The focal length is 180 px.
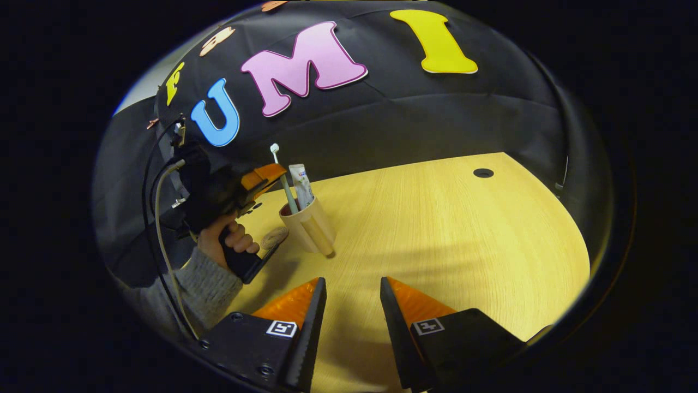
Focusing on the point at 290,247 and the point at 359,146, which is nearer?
the point at 290,247

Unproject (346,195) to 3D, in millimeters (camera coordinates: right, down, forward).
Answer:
(-10, -19, 481)

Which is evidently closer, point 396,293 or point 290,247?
point 396,293

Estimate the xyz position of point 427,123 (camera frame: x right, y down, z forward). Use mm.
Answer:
(220, -250, 415)

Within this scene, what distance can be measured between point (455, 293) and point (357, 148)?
1.658 feet

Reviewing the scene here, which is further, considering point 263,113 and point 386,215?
point 263,113

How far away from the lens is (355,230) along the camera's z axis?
0.329 m

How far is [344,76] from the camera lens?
357 millimetres

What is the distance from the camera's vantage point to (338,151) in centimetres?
55.5

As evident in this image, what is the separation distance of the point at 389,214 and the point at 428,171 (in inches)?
8.46

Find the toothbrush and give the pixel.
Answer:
(283, 180)

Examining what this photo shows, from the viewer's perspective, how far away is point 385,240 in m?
0.275

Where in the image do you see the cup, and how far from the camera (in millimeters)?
[308, 224], 246 millimeters

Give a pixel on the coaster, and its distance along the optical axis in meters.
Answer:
[272, 237], 0.418 meters

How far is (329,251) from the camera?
269 millimetres

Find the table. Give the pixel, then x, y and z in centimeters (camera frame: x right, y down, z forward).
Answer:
(447, 234), at (14.9, 5.7, 23.4)

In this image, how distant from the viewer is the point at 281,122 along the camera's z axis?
0.496 meters

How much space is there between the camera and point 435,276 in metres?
0.183

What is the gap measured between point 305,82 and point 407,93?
0.946 ft

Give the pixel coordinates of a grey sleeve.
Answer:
(204, 284)

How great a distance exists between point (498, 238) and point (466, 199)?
0.122m

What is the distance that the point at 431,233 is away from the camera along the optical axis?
25.1cm
